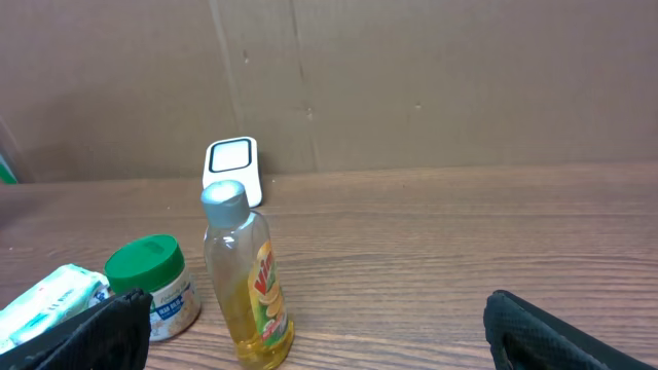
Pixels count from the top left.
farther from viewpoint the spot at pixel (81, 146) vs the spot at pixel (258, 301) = spot at pixel (81, 146)
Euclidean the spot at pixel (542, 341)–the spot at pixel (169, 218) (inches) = 22.8
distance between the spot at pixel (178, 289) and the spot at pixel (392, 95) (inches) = 17.3
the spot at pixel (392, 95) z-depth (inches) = 22.4
